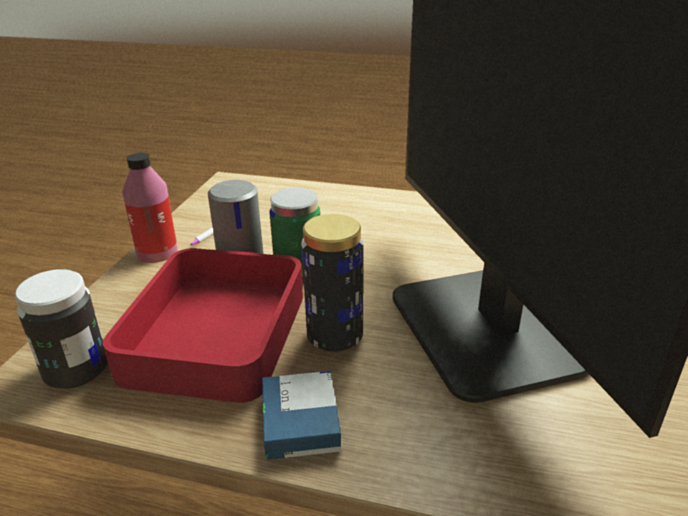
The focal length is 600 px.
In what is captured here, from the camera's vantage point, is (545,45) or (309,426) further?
(309,426)

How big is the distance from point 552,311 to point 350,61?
14.742ft

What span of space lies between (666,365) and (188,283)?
588 mm

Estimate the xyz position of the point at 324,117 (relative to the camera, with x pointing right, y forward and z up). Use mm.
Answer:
(-119, 3601, 849)

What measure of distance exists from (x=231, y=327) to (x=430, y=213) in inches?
16.19

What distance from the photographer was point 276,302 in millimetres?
776

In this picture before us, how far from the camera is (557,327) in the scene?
563 mm

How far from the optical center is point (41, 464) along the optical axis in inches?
56.23

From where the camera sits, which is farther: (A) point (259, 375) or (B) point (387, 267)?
(B) point (387, 267)

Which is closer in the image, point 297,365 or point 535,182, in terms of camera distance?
point 535,182

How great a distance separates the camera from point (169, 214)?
0.86 metres

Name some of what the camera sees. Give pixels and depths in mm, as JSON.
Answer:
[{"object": "bottle", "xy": [148, 211], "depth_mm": 826}, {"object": "monitor", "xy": [554, 195], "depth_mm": 534}]

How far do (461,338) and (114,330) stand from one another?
39.1 centimetres

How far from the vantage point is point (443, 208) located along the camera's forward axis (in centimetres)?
77.1

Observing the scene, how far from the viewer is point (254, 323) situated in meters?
0.74

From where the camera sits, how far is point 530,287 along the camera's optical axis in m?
0.60

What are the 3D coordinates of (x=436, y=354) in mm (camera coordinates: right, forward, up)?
(104, 674, -109)

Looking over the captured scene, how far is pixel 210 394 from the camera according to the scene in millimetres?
629
